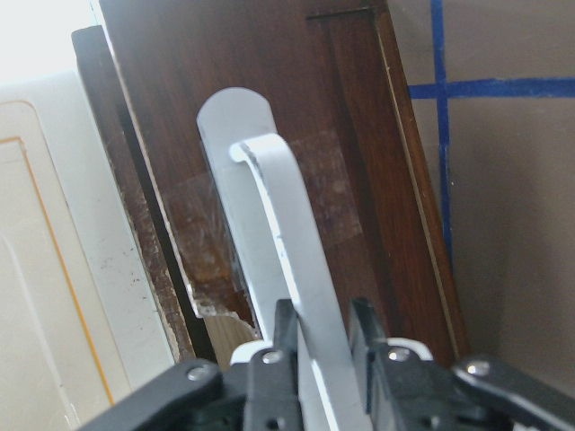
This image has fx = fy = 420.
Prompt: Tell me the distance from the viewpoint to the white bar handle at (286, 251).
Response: 13.8 centimeters

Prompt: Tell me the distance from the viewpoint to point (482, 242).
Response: 28.5 centimeters

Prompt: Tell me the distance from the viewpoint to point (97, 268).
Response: 23.7 centimeters

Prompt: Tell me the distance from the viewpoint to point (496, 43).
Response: 22.8 centimeters

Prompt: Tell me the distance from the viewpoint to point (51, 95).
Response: 22.8 centimeters

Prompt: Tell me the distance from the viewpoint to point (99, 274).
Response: 23.7 centimeters

